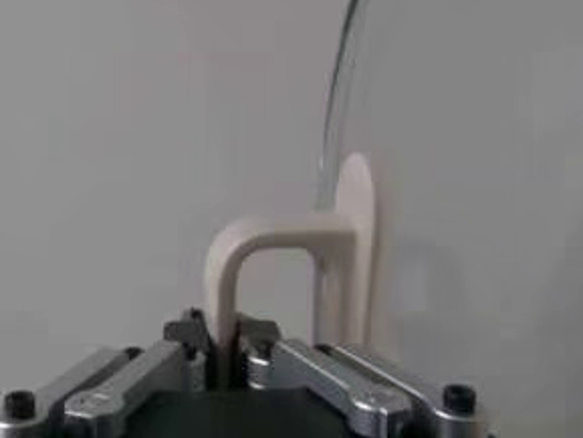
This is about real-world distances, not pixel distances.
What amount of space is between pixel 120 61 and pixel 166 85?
0.047 m

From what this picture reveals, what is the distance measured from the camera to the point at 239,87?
579 millimetres

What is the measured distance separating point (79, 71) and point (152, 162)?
10.6 cm

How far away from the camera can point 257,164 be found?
23.75 inches

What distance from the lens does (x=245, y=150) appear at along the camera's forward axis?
59.8cm

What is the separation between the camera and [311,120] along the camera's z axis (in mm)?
592

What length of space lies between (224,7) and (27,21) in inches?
7.11

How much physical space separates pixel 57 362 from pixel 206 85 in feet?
1.096

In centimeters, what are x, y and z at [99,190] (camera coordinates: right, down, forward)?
(-18.3, -2.7, 61.3)

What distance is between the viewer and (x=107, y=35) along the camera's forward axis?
562 mm

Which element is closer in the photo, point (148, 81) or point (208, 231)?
point (148, 81)

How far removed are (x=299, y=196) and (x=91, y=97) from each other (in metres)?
0.211

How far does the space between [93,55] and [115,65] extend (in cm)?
2.2

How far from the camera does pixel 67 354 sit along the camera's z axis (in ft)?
2.215

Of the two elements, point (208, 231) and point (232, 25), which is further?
point (208, 231)

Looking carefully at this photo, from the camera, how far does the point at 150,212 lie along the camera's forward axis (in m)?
0.620

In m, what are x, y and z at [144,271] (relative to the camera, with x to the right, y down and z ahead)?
(-0.145, 0.051, 0.641)

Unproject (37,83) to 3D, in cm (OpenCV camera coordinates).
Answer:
(-23.5, -12.4, 57.8)

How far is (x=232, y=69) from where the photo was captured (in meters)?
0.573

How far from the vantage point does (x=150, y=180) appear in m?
0.608
